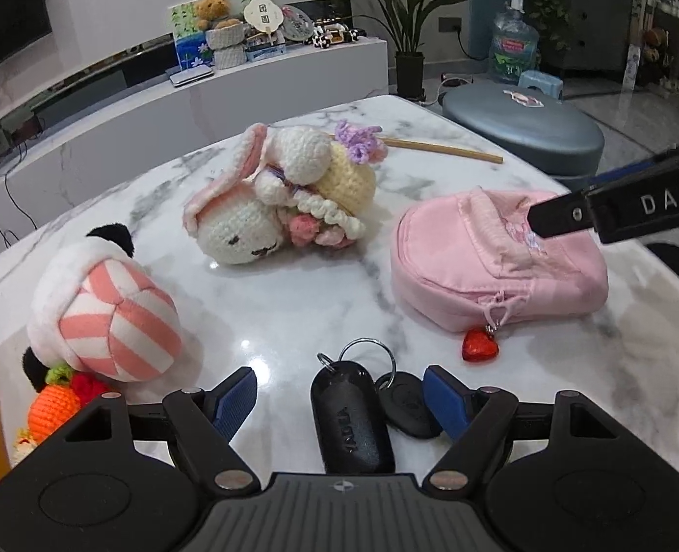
the point at 390,382 depth (from camera): 16.5 centimeters
excess range of the point at 385,84 relative to the point at 238,38: 30.3 centimeters
nearer the camera, the point at 528,183 or the point at 456,424: The point at 456,424
the point at 462,308 z distance from camera: 16.6 centimeters
distance camera to the point at 499,293: 15.8 centimeters
the point at 385,84 → the point at 462,308 length: 145.2 centimeters
distance the point at 499,293 to the point at 390,382: 6.6 centimeters
